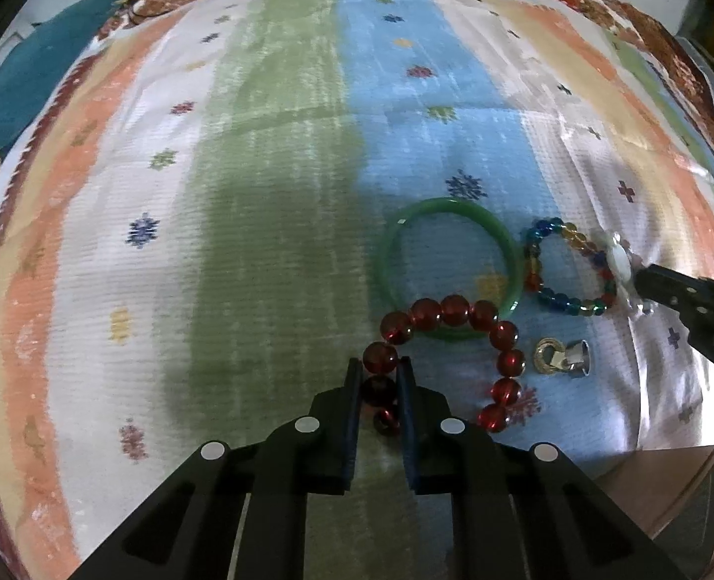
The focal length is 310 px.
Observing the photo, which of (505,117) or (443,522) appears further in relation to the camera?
(505,117)

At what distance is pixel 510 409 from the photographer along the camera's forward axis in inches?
4.72

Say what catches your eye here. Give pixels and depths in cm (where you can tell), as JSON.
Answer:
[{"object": "green bangle", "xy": [382, 264]}, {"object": "red bracelet", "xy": [453, 312]}, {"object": "striped cloth", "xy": [274, 165], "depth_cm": 16.1}]

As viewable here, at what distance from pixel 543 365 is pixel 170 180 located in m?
0.236

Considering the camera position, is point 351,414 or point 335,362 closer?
point 351,414

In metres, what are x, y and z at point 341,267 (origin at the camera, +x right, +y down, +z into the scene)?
(-0.007, -0.011, 0.142)

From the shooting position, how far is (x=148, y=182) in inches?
6.19

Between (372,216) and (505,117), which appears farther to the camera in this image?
(505,117)

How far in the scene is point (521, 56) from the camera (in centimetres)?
20.6

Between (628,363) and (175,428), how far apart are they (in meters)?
0.241

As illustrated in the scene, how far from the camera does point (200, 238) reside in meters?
0.145

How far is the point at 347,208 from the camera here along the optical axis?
153 millimetres

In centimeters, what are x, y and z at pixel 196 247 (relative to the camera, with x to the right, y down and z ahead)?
(-8.4, -2.2, 14.3)

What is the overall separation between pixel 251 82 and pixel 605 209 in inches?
10.77

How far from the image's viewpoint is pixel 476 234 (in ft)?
0.488

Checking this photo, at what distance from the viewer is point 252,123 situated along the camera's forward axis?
0.565ft

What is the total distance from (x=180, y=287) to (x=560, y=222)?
20.8 cm

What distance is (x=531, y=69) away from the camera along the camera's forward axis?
198 millimetres
